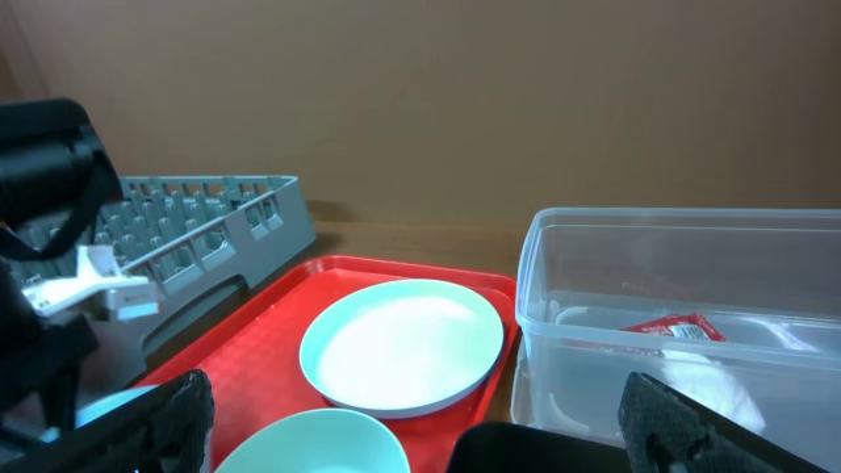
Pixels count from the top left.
**Question:** How far is the bowl at (322,440) in front of your fingers, counting only the direction they point?
**Answer:** 12.4 cm.

**Question:** How far is the red tray at (243,352) in front of your fingers, counting only the direction they point?
**Answer:** 26.2 cm.

**Question:** The bowl at (322,440) right of the gripper?
**Answer:** No.

**Question:** Relative to my gripper, is the red tray at (243,352) on the left or the right?
**Answer:** Left.

